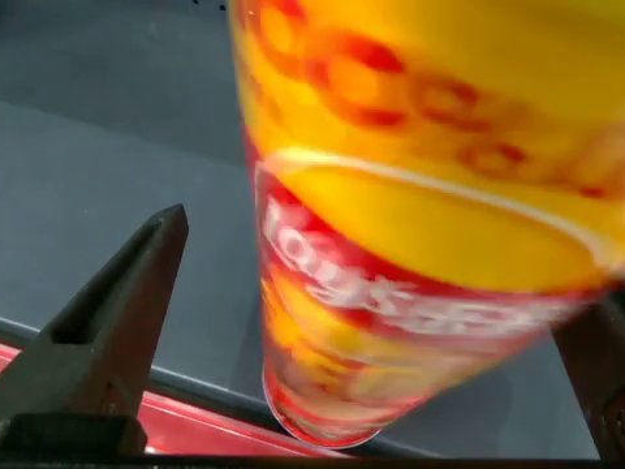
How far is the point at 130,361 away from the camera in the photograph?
88mm

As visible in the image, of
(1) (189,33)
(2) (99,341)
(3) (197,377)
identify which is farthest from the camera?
(1) (189,33)

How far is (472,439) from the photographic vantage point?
0.197 metres

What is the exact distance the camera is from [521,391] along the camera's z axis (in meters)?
0.214

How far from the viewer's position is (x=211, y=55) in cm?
35.6

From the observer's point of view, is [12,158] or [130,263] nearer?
[130,263]

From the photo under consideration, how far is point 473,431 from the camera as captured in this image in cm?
20.0

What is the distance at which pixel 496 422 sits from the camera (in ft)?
0.667

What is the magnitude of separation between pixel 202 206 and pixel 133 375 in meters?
0.183

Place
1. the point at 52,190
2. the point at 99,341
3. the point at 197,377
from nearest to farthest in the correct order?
the point at 99,341, the point at 197,377, the point at 52,190

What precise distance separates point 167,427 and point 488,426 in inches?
5.94

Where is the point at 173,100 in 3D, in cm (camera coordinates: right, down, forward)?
(-10.2, -9.8, 31.9)

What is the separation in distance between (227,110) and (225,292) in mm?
151

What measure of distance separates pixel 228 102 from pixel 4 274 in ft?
0.600

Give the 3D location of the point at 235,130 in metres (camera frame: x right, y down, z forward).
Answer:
(-0.054, -0.073, 0.306)

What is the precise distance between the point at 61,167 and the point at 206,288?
0.429 ft

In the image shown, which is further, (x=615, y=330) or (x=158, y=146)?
(x=158, y=146)

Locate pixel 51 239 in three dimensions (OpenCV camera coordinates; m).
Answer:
(-0.146, 0.003, 0.242)

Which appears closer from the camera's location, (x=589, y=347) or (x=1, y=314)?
(x=589, y=347)

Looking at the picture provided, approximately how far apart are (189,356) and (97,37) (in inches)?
11.37

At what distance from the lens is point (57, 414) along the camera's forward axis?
6.4 cm

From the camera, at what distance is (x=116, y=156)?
282mm

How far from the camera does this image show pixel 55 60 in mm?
332
